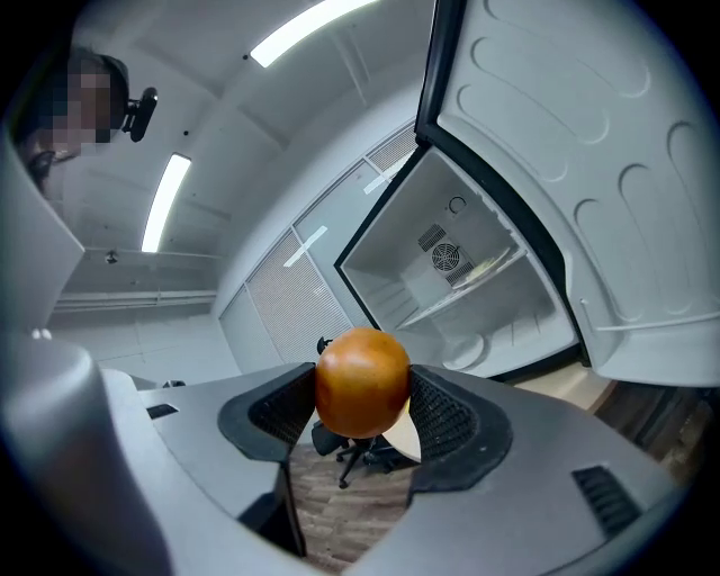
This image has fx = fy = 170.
1. i need the depth for the spot at pixel (290,420)
[mm] Just the number.
65
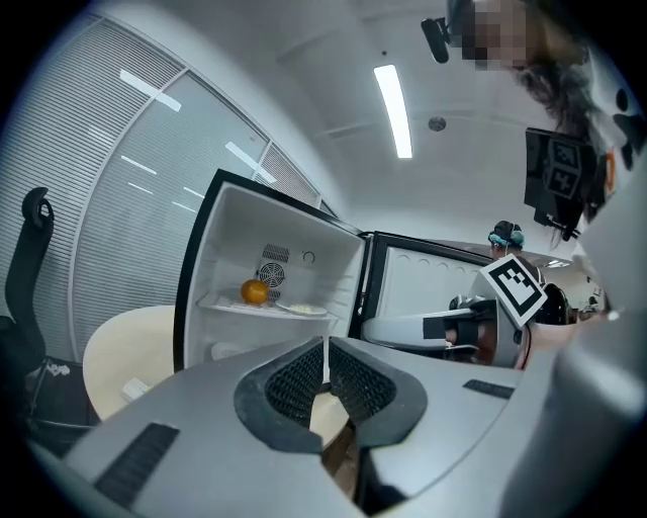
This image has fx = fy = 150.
2. i need the depth for the spot at pixel (264,167)
[mm] Just the number.
1289
